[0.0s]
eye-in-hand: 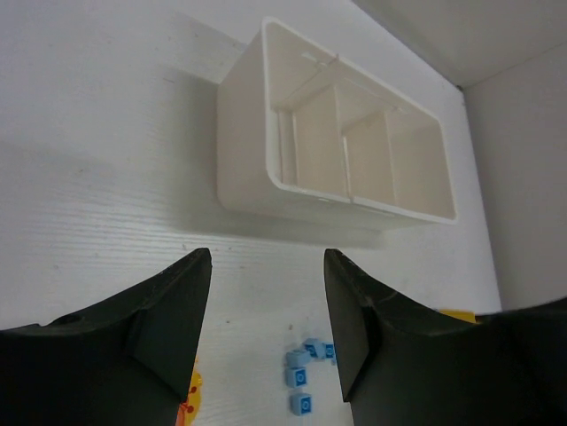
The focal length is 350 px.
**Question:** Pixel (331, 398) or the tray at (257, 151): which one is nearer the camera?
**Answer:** the tray at (257, 151)

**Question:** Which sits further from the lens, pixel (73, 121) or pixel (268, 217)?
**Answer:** pixel (268, 217)

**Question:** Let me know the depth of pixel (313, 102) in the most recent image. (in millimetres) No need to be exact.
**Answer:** 370 mm

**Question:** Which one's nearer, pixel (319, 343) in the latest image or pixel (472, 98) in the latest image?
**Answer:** pixel (319, 343) in the latest image

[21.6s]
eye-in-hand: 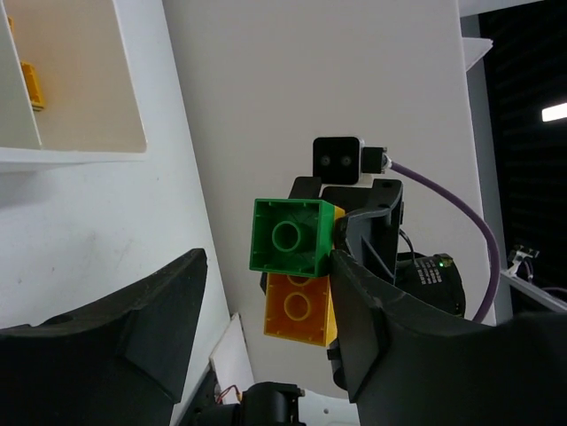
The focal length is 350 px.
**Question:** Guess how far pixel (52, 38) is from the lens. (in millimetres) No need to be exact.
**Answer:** 277 mm

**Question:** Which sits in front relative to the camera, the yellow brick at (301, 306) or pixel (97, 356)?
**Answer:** pixel (97, 356)

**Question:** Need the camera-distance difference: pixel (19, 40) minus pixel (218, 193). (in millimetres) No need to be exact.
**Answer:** -448 mm

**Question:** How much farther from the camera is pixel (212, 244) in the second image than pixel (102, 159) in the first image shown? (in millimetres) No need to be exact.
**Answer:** 440 mm

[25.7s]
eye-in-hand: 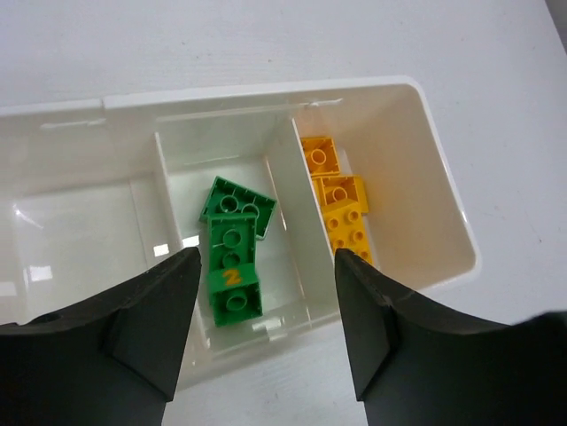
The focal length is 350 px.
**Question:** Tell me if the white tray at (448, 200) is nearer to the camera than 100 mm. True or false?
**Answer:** false

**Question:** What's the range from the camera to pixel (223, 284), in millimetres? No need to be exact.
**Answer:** 215 mm

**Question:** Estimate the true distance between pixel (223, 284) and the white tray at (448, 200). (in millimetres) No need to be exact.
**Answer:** 157 mm

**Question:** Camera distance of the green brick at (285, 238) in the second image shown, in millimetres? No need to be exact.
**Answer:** 158 mm

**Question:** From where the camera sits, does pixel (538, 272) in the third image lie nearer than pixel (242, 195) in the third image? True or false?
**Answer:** false

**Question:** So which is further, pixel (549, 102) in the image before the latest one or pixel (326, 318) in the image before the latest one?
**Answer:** pixel (549, 102) in the image before the latest one

